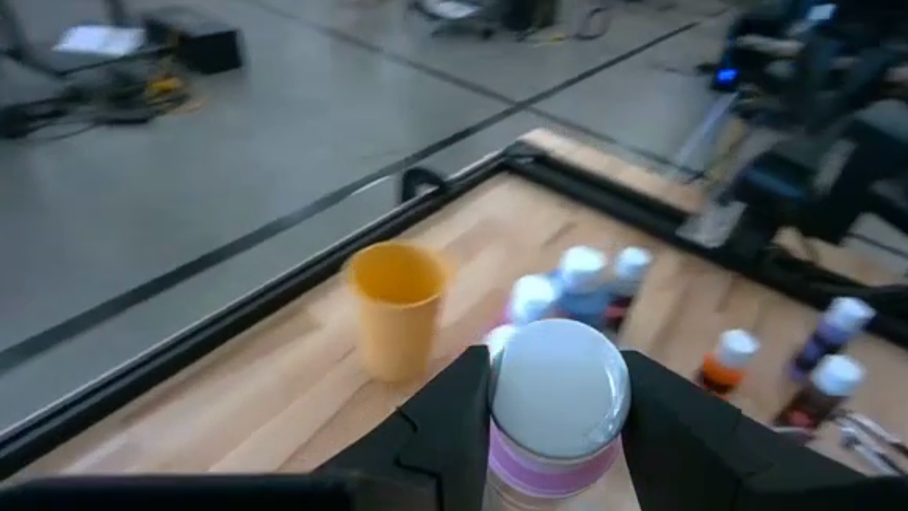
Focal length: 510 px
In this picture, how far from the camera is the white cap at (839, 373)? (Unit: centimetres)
40 centimetres

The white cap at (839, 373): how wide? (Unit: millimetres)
35 millimetres

